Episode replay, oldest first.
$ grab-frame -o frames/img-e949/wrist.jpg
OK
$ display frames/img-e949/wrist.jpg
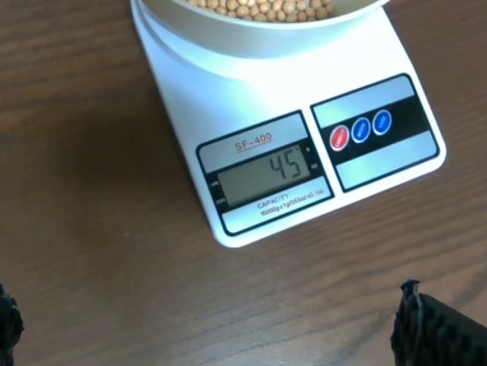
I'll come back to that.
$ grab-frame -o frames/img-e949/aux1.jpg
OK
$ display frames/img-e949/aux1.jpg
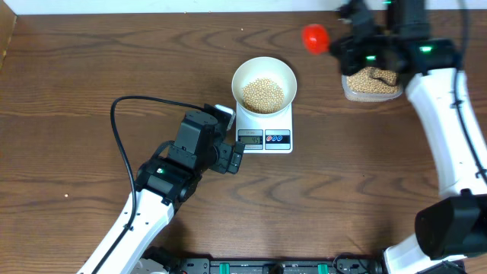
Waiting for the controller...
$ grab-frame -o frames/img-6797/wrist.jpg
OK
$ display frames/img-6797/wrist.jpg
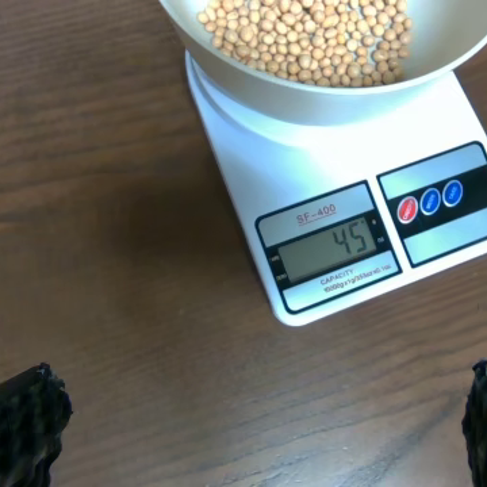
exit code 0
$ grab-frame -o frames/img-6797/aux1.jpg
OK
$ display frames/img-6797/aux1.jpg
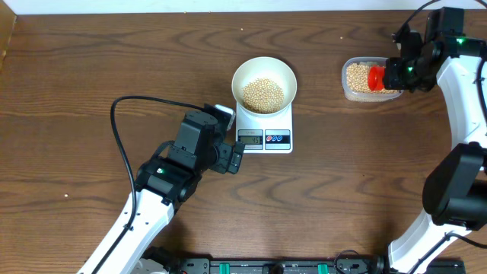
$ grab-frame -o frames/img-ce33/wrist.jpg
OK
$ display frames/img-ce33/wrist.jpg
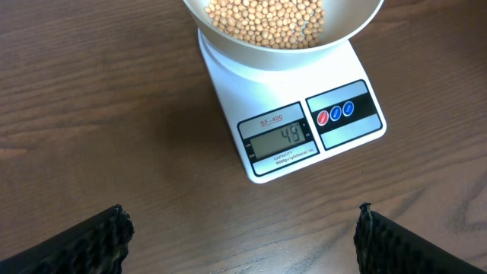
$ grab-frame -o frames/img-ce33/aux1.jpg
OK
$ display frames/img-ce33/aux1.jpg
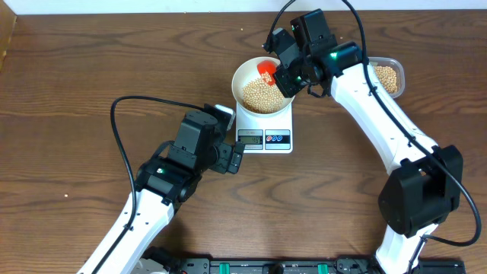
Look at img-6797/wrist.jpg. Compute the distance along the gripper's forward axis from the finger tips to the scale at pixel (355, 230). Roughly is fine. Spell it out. Fifteen centimetres
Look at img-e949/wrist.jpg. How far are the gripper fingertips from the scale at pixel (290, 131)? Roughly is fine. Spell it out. Seventeen centimetres
